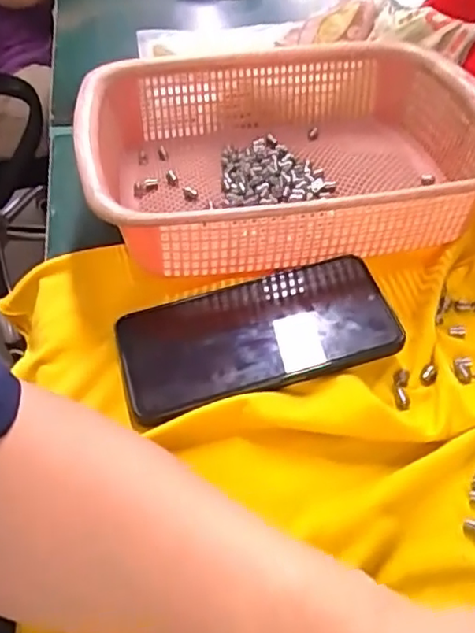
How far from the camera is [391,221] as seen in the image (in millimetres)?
396

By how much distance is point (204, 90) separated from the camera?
51.6 centimetres

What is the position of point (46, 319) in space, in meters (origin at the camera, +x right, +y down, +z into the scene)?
(-0.124, 0.001, 0.398)

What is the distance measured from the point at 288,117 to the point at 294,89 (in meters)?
0.03

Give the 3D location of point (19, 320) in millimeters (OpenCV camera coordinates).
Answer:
(-152, 3, 428)

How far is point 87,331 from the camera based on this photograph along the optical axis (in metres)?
0.39

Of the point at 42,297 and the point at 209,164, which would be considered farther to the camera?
the point at 209,164

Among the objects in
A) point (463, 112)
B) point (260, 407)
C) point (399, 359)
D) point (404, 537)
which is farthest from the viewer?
point (463, 112)

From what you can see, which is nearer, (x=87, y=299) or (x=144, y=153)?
(x=87, y=299)

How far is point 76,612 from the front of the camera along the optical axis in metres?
0.24

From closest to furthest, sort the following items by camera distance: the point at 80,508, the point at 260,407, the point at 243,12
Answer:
1. the point at 80,508
2. the point at 260,407
3. the point at 243,12

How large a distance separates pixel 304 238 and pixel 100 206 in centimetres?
12.9

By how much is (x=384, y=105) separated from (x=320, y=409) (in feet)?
1.02

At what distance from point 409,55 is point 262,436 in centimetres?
34.9

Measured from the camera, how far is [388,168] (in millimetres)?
513

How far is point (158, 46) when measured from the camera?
0.70 meters

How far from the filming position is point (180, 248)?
0.39 m

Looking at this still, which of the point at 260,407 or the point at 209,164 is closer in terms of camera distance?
the point at 260,407

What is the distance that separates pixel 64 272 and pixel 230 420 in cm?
16.6

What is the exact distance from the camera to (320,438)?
34.0cm

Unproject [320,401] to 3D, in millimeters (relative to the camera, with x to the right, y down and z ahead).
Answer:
(45, 47, 345)

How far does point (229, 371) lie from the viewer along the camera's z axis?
355 mm
